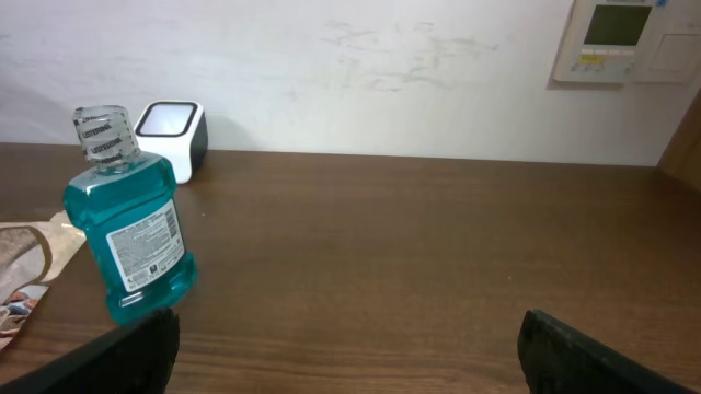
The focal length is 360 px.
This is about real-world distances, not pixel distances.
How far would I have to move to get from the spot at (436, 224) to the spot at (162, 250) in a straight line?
30.9 cm
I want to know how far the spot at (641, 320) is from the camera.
32.5 cm
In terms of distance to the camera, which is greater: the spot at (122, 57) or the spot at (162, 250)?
The spot at (122, 57)
